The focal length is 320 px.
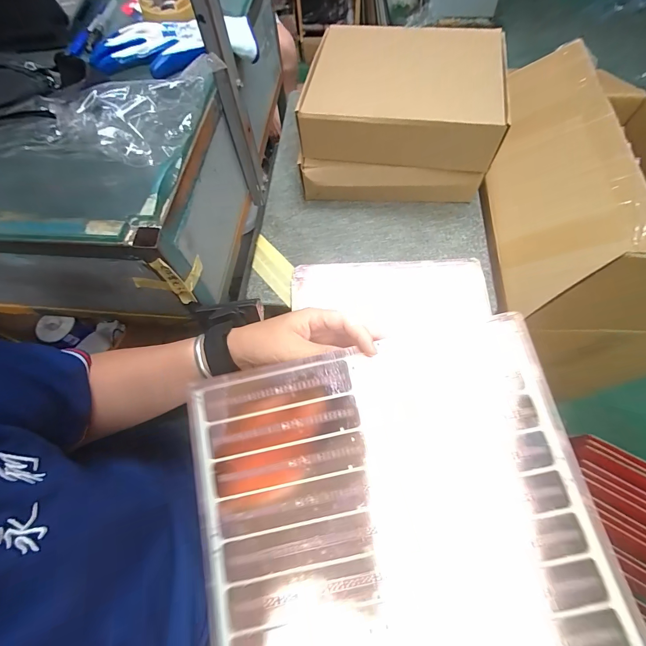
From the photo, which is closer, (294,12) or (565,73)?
(565,73)

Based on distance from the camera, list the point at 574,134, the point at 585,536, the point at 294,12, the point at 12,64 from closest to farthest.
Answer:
the point at 585,536 → the point at 12,64 → the point at 574,134 → the point at 294,12

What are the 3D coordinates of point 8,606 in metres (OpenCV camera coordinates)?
(-0.166, 0.150, 0.170)

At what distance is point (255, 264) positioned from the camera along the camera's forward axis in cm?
57.6

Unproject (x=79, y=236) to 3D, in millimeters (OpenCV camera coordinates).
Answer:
(-233, -83, 307)

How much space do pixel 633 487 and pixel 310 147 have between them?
84.3cm

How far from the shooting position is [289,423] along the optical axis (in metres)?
0.286

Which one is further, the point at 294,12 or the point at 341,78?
the point at 294,12

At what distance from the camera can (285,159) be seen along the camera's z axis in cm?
69.7

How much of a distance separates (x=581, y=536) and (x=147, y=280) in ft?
1.540

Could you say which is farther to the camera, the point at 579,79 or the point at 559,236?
the point at 579,79

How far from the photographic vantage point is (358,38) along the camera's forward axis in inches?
24.00

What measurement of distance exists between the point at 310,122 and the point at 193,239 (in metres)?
0.295

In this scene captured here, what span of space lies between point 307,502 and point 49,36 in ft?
2.298

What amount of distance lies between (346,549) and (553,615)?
155 millimetres

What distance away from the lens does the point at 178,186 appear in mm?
344

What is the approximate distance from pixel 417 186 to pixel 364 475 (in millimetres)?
509

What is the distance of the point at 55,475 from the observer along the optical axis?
0.708 ft

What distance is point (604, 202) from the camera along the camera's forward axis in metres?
0.497

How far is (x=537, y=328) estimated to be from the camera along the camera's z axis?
0.513 m

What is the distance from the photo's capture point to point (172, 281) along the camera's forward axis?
0.362m

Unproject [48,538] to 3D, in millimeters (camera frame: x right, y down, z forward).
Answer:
(-165, 130, 193)

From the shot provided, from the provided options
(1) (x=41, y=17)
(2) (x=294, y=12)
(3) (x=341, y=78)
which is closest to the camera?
(1) (x=41, y=17)
